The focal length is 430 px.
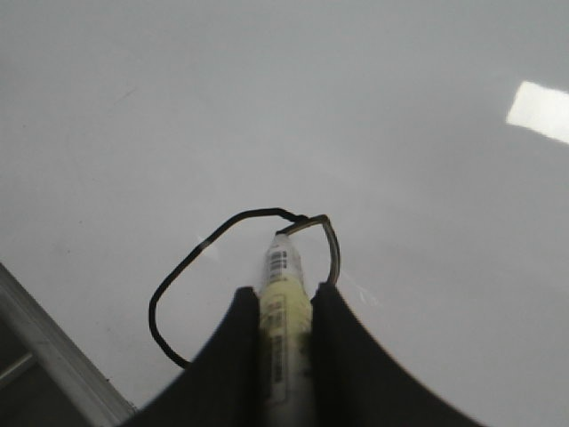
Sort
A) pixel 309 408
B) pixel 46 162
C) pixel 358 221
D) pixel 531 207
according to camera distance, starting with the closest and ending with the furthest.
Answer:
pixel 309 408
pixel 531 207
pixel 358 221
pixel 46 162

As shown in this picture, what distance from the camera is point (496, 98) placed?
166mm

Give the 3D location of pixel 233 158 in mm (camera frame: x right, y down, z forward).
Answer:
(-26, -21, 206)

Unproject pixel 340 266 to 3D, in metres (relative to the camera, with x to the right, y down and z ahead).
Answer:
(0.022, 0.026, 0.181)

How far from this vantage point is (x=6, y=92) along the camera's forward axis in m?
0.28

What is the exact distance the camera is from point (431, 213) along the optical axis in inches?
6.68

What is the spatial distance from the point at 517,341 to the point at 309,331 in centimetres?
9.2

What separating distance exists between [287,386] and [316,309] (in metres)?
0.02

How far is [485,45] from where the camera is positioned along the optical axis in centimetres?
16.9

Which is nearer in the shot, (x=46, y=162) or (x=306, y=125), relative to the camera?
(x=306, y=125)

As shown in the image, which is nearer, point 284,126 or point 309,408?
point 309,408

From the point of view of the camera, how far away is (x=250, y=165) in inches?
7.98

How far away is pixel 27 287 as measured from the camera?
0.800ft

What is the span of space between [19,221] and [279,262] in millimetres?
169

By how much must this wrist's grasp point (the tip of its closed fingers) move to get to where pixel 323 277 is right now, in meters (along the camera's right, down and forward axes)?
(0.014, -0.001, 0.066)

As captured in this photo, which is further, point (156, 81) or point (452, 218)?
point (156, 81)

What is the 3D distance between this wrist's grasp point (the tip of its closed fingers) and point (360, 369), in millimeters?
43

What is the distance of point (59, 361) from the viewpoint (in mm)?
226

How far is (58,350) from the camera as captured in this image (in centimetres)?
22.8

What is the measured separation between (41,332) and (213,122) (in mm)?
146

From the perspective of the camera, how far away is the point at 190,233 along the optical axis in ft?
0.69

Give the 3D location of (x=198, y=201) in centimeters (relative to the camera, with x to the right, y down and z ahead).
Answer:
(-4.3, -0.1, 21.0)

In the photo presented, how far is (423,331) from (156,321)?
0.12 metres

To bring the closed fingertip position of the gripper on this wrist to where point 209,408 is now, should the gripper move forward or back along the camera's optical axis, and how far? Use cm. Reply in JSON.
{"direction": "back", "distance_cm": 5.2}

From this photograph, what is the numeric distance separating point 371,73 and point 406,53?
16 mm

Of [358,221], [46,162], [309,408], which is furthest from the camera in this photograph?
[46,162]

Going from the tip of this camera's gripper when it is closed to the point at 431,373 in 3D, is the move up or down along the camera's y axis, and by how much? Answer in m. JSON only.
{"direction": "down", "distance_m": 0.031}
